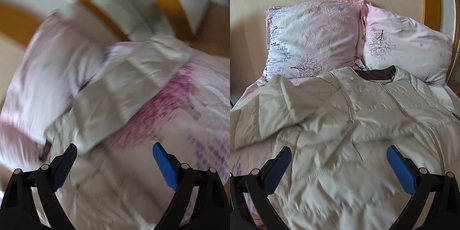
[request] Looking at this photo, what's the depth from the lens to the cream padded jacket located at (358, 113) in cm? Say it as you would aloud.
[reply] twenty-six centimetres
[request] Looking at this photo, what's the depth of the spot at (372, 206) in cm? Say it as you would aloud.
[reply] eleven centimetres
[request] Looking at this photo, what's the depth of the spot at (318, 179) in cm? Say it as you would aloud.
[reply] fourteen centimetres
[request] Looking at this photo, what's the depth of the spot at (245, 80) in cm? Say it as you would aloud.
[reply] fifty-six centimetres
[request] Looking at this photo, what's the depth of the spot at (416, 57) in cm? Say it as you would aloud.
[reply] forty-one centimetres
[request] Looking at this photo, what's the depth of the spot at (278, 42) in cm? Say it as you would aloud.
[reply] thirty-seven centimetres
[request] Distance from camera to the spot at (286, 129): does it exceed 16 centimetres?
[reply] yes
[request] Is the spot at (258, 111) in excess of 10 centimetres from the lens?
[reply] yes
